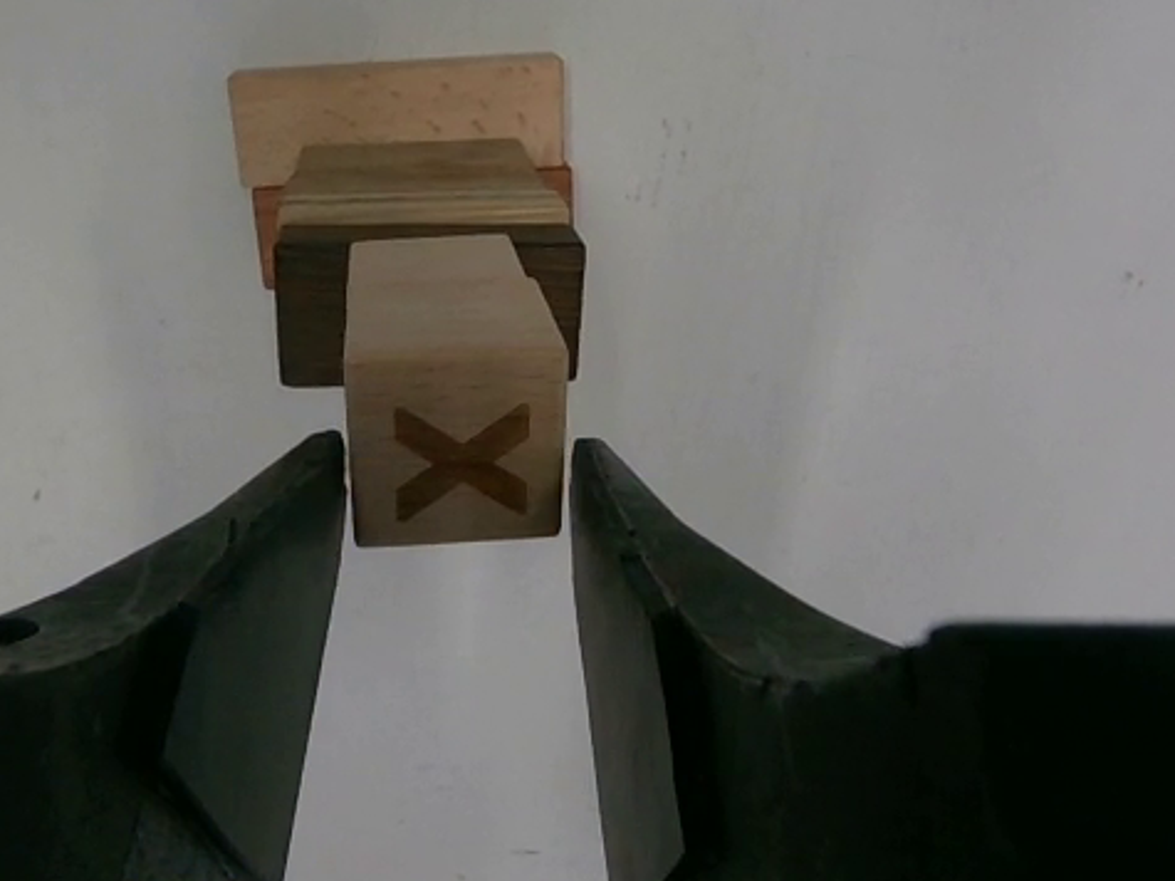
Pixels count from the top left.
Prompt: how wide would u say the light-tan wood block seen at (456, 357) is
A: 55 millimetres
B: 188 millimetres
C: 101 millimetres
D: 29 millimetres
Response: D

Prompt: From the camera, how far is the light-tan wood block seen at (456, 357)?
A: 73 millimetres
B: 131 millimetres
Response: B

